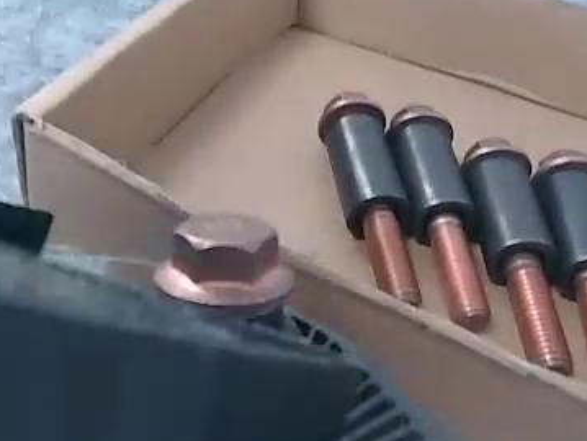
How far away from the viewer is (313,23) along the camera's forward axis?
28.8cm

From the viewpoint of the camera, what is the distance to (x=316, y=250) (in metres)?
0.203

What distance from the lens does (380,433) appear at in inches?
3.71

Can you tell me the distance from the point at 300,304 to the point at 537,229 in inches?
3.12

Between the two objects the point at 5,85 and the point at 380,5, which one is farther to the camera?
the point at 380,5

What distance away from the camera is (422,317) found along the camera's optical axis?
13.8 cm

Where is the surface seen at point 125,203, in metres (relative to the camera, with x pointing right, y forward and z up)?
(-0.036, 0.154, 0.004)

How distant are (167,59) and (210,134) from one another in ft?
0.103

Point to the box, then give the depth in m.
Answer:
(465, 404), 0.149 m

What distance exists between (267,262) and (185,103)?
0.452ft

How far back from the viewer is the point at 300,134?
0.241 m

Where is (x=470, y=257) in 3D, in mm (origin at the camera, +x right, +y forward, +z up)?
(46, 196, -10)

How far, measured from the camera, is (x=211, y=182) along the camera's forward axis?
21.7cm

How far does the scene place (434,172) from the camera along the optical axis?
208 millimetres

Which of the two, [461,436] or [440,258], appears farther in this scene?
[440,258]

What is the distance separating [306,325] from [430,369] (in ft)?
0.124

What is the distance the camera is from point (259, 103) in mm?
250

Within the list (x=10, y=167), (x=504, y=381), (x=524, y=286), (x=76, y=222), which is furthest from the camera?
(x=10, y=167)
